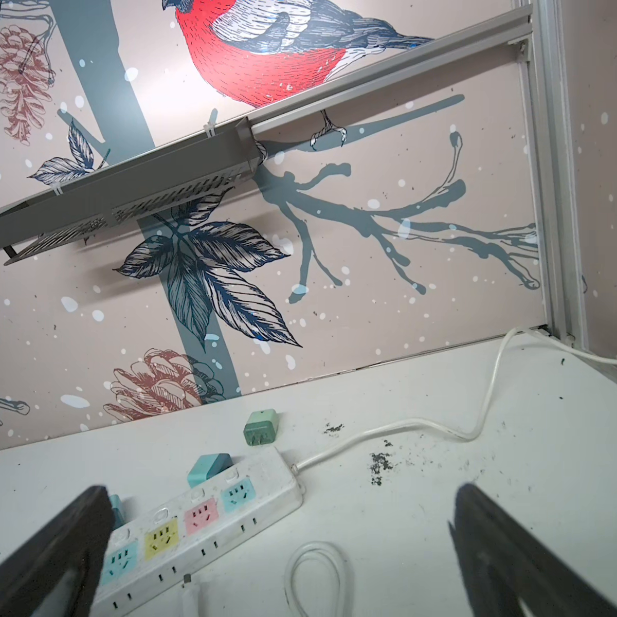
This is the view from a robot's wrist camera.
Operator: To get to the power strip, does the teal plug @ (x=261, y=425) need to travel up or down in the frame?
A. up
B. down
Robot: B
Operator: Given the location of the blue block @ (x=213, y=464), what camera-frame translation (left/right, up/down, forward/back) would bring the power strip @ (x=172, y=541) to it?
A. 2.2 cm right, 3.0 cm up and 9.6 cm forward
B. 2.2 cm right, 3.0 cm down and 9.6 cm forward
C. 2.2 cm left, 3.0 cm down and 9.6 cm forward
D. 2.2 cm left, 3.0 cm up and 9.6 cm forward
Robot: A
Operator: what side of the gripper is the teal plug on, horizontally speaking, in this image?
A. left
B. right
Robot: A
